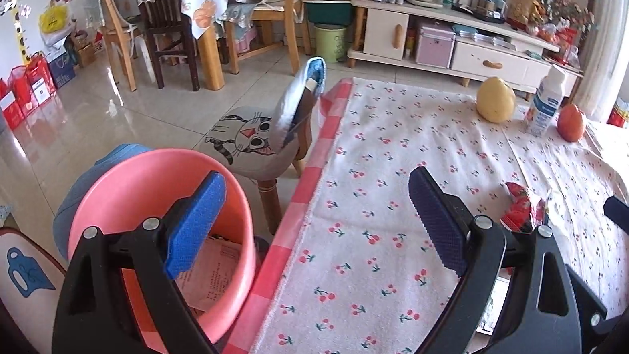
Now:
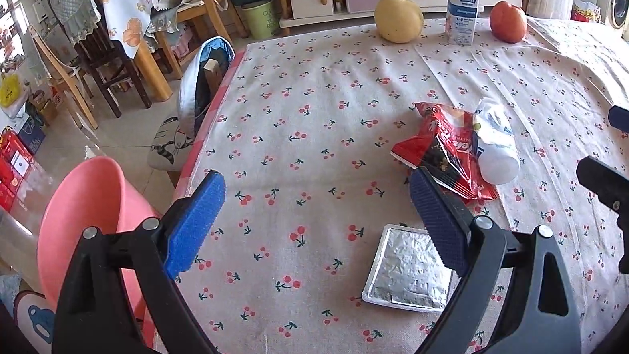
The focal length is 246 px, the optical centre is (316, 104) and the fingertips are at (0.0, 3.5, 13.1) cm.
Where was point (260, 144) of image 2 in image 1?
[384, 188]
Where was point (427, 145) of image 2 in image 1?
[524, 220]
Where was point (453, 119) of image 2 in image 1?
[533, 201]
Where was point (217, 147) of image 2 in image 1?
[338, 180]
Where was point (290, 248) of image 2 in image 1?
[414, 287]
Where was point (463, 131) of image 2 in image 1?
[538, 211]
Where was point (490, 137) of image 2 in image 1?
[554, 219]
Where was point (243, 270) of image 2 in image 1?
[370, 304]
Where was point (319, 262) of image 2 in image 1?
[436, 299]
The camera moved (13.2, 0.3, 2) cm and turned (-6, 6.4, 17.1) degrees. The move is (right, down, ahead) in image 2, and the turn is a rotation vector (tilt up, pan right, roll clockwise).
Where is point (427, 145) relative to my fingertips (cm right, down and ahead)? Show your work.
In image 1: (524, 220)
Lens distortion: too large to triangulate
Depth by eye: about 17.5 cm
Right of the camera: about 8.6 cm
Down from the camera: about 3.2 cm
Offset = (right, down, depth) - fingertips = (8.6, 3.2, 17.5) - (0.0, 3.5, 13.1) = (8.6, -0.3, 4.4) cm
Between the fingers? no
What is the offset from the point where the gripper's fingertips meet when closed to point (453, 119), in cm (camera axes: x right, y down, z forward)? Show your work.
In image 1: (533, 201)
Lens distortion: too large to triangulate
Depth by eye: about 21.0 cm
Right of the camera: about 13.1 cm
Down from the camera: about 1.4 cm
Offset = (right, down, depth) - fingertips = (13.1, 1.4, 21.0) - (0.0, 3.5, 13.1) = (13.1, -2.1, 7.9) cm
Between the fingers? no
